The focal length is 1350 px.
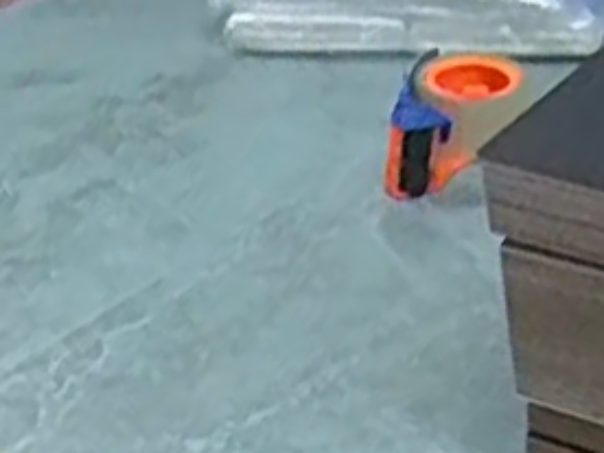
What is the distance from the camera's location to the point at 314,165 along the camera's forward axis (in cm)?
107.9

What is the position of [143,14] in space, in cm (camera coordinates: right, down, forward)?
(-15.5, -20.6, 132.3)

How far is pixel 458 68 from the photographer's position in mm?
1109

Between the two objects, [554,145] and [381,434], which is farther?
[554,145]

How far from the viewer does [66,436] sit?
78.6 centimetres

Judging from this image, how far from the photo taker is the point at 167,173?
105.8cm

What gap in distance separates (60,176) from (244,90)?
0.198 m

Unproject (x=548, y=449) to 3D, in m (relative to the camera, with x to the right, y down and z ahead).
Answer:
(0.132, 0.120, 0.720)

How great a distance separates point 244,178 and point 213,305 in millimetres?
169

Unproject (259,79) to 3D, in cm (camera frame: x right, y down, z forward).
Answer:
(-3.8, -13.0, 120.7)

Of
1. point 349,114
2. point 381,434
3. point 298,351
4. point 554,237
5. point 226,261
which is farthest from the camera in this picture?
point 349,114

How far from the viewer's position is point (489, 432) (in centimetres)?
77.2

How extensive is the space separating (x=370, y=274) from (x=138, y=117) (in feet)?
1.069

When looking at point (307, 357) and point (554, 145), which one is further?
point (554, 145)

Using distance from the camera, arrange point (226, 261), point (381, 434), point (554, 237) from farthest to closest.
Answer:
point (226, 261) > point (381, 434) > point (554, 237)

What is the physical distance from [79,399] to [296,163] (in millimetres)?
328

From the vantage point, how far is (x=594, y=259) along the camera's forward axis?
0.636m

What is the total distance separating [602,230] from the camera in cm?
62.6

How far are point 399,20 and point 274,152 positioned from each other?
0.207 metres

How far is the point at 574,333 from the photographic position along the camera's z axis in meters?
0.665

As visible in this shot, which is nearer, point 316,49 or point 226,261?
point 226,261

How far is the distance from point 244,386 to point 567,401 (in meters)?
0.220

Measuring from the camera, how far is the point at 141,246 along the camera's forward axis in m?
0.973
